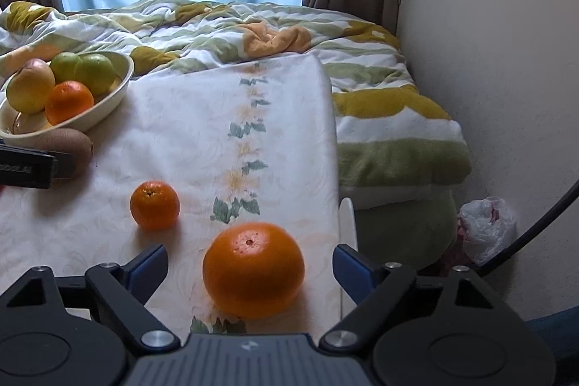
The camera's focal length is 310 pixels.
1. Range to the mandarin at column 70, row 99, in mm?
Relative to the camera, the mandarin at column 70, row 99 sits at a depth of 272 mm.
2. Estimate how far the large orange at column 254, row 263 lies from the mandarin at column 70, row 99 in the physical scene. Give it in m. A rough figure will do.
Measured point to point, the mandarin at column 70, row 99 and the large orange at column 254, row 263 are 0.25 m apart.
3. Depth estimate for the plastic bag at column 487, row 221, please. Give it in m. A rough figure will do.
The plastic bag at column 487, row 221 appears at a camera distance of 0.50 m.
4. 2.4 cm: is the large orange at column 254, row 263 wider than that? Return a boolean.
true
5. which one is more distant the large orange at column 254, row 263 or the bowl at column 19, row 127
Measured from the camera, the farther of the large orange at column 254, row 263 and the bowl at column 19, row 127 is the bowl.
